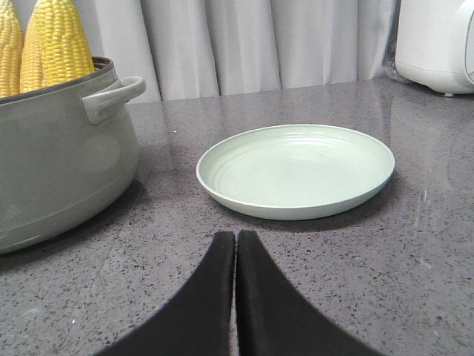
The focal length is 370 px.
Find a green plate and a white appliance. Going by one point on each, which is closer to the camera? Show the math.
Green plate: pixel (296, 169), depth ≈ 40.4 cm
White appliance: pixel (437, 41), depth ≈ 55.3 cm
Depths: 40.4 < 55.3
Closer to the camera: green plate
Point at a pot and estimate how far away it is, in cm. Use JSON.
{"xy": [60, 170], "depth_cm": 30.2}
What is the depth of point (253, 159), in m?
0.43
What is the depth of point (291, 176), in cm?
39.0
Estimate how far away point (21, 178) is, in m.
0.28
